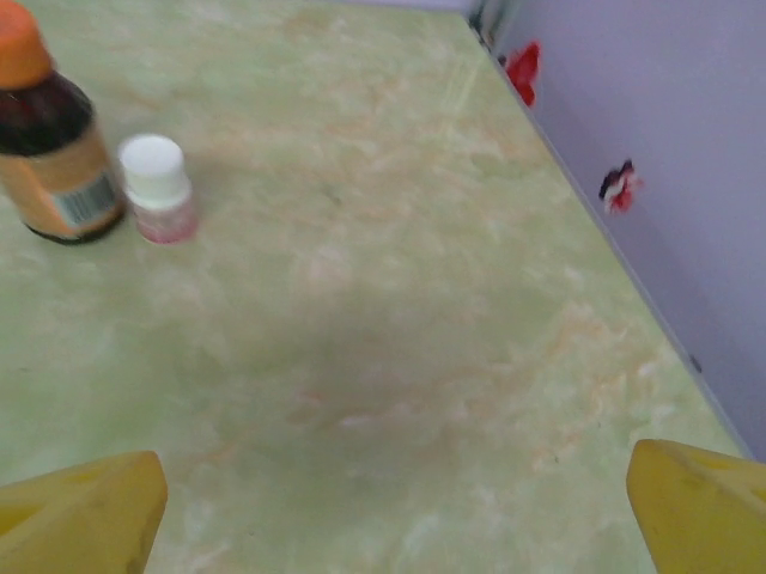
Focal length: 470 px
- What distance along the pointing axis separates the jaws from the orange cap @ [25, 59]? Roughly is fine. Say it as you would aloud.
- eleven centimetres
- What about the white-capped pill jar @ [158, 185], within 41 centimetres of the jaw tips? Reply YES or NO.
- YES
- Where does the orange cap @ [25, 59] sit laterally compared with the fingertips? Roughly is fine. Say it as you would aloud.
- left by thirteen centimetres
